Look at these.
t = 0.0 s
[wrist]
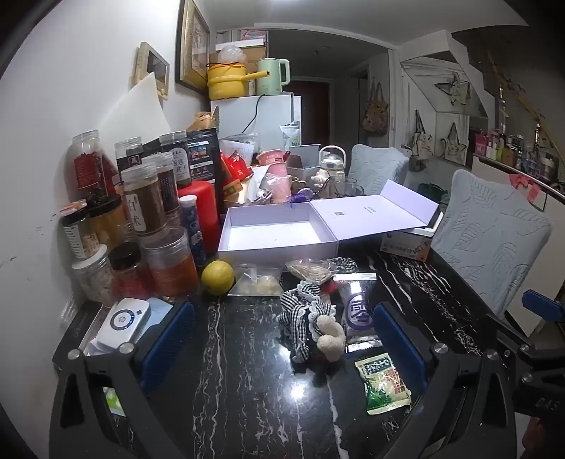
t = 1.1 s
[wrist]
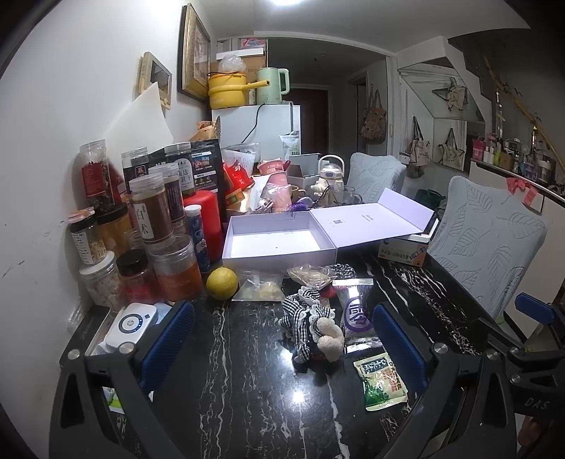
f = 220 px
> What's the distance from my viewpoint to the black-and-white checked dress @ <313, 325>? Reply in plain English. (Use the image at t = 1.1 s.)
Roughly 9.7 inches.
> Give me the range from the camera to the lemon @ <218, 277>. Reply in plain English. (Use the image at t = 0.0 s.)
Its depth is about 13.1 inches.
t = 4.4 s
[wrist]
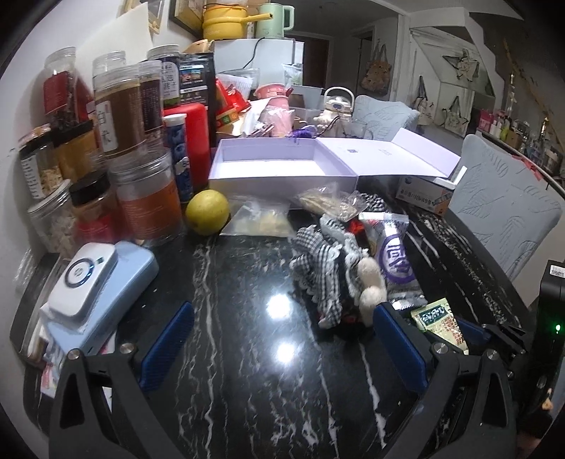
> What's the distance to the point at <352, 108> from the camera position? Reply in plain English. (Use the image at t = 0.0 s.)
Looks like 115.2 inches.
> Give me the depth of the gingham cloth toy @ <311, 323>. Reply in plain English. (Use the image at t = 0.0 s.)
The camera is 9.1 inches from the gingham cloth toy @ <311, 323>.
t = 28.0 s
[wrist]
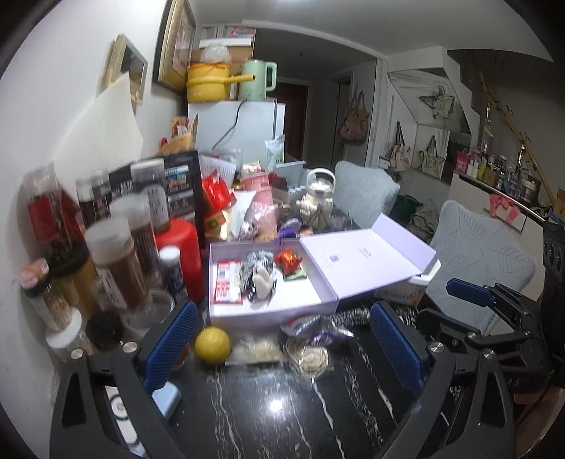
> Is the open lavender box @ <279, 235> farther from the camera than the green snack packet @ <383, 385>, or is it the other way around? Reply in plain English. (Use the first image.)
Farther: the open lavender box
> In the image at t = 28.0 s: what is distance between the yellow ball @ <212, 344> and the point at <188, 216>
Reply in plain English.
Around 10.9 inches, point to point.
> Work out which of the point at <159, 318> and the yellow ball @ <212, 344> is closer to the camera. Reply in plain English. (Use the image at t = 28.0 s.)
Going with the point at <159, 318>.
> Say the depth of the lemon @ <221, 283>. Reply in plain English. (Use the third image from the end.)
13.7 inches or so.
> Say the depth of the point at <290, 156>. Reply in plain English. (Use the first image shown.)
Approximately 30.3 inches.
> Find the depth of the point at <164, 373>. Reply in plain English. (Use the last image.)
2.6 inches or so.
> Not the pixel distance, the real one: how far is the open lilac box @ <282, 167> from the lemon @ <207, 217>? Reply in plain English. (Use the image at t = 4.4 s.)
Roughly 10.1 inches in a straight line.
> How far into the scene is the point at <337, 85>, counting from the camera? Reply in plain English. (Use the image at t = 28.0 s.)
Roughly 104.9 inches.
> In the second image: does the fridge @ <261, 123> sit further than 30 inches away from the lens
yes
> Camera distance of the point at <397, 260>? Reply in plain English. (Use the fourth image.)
Somewhere near 17.9 inches.
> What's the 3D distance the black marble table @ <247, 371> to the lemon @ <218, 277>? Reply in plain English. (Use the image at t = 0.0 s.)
Around 6.1 inches, point to point.
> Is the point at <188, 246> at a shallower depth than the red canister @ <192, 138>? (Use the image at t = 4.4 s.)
yes
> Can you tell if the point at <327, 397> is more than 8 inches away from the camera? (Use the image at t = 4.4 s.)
no
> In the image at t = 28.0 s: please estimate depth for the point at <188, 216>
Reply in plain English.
Roughly 17.1 inches.
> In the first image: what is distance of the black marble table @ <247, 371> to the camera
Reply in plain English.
That's 9.1 inches.
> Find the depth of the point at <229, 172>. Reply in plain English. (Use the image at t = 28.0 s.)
It's about 24.8 inches away.
